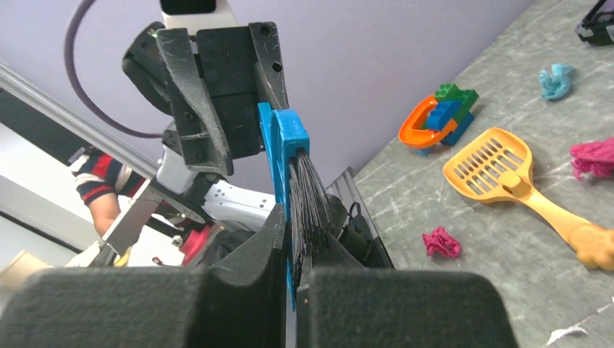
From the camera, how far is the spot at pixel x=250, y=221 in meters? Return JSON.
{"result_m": 0.543}
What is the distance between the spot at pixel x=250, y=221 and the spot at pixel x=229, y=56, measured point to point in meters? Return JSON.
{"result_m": 0.353}
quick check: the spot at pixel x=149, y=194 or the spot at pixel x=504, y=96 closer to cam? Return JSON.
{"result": "spot at pixel x=504, y=96"}
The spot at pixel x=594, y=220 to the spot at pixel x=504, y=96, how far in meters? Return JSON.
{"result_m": 0.279}
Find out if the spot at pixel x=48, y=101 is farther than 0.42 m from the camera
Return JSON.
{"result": true}
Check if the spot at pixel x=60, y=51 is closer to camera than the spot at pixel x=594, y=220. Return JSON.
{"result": false}
